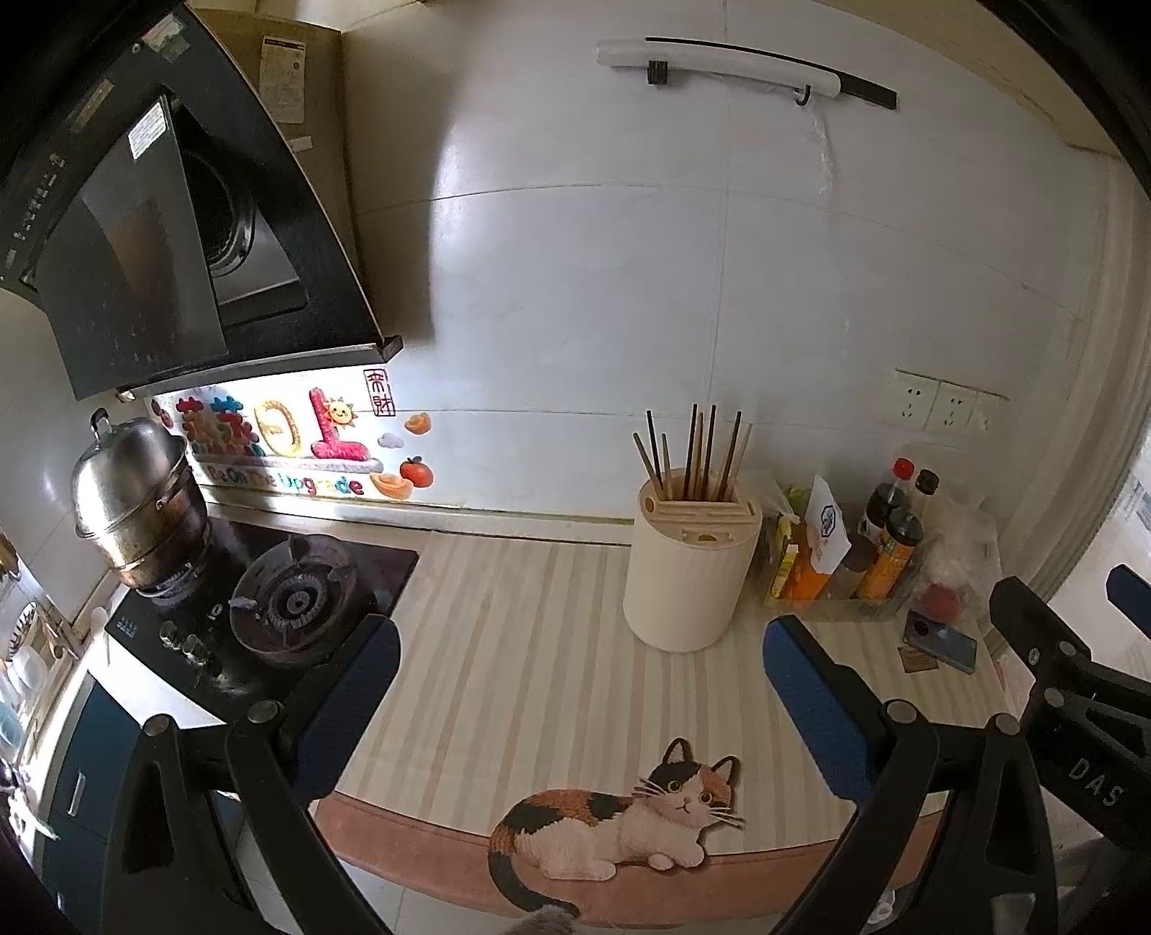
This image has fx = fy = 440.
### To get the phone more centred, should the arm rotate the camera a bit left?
no

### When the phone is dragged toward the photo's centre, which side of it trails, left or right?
right

